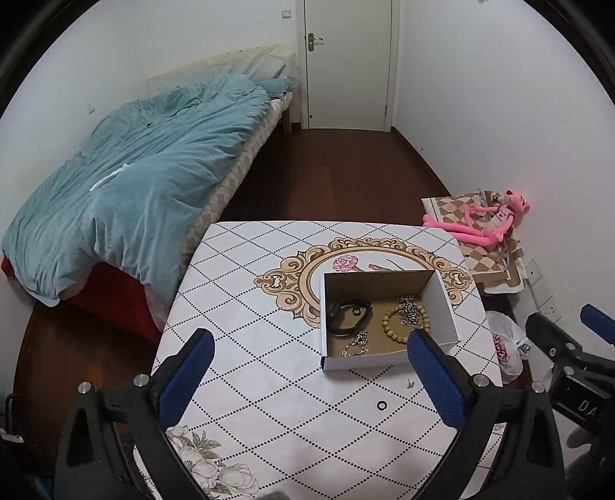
Measured from the camera, the farther of the open cardboard box @ 442,304 and the door @ 348,62 is the door.
The teal duvet @ 127,189 is at a depth of 348 millimeters.
Checking the tiny stud @ 410,383 against the table @ 250,327, the one with less depth is the tiny stud.
The depth at the spot at pixel 143,322 is 460 millimeters.
The segment joining the open cardboard box @ 442,304 and the tiny stud @ 410,383 has a length of 120 millimeters.
The depth gap between the spot at pixel 193,147 and the farther spot at pixel 377,139 is 1432 millimeters.
From the lens, the spot at pixel 348,452 is about 220 millimeters away.
